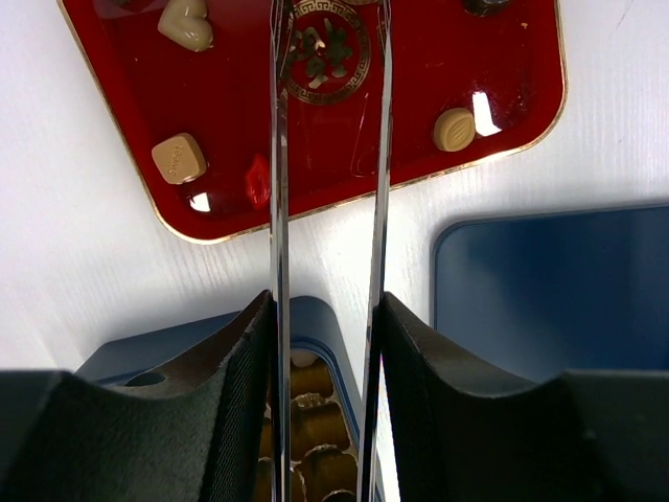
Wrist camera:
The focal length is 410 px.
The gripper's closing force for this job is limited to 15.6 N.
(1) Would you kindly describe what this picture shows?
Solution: A gripper with two long, shiny fingers is held above a white surface with a gold-rimmed red tray holding a few small sweet-like pieces, a dark blue box containing brown items, and a flat dark blue panel.
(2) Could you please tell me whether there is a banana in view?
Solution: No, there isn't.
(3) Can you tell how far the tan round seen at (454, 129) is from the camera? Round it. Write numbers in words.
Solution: Twenty-three centimetres
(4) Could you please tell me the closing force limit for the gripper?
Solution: The closing force limit is 15.6 N.
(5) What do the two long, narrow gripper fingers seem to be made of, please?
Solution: They seem to be made of shiny metal.
